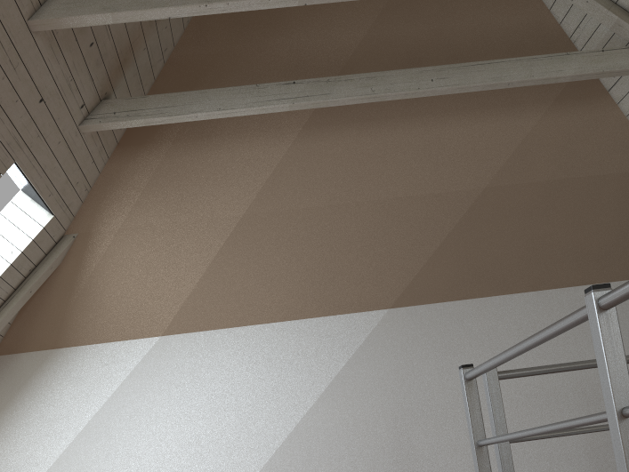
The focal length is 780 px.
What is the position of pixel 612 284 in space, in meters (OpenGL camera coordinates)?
(1.34, -0.22, -3.57)

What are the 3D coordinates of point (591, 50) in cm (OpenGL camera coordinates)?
(98, 64, -297)

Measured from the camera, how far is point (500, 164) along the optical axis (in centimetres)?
333

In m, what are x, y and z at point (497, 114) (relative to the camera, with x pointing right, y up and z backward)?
(0.72, 0.47, -3.26)

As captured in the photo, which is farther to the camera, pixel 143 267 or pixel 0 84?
pixel 143 267

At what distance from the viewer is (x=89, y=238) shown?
125 inches

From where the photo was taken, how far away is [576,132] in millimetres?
3336

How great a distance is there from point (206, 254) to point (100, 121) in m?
0.75

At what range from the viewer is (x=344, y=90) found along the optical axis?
2.85 metres

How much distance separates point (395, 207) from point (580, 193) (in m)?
0.79

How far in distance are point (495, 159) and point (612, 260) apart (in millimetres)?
748

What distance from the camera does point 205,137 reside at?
3126mm

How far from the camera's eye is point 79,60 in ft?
8.20

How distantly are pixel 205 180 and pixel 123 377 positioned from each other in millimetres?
906

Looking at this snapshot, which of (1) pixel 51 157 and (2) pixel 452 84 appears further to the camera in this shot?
(2) pixel 452 84

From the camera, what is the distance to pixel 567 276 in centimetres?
354

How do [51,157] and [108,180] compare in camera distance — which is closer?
[51,157]

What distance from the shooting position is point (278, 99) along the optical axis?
282 cm

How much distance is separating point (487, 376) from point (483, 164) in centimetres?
148

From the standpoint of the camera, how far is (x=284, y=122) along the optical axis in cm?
315

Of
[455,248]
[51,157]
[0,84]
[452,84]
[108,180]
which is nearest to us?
[0,84]

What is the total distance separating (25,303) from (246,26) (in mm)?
1416

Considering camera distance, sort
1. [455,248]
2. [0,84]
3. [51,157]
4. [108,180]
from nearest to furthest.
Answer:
[0,84]
[51,157]
[108,180]
[455,248]
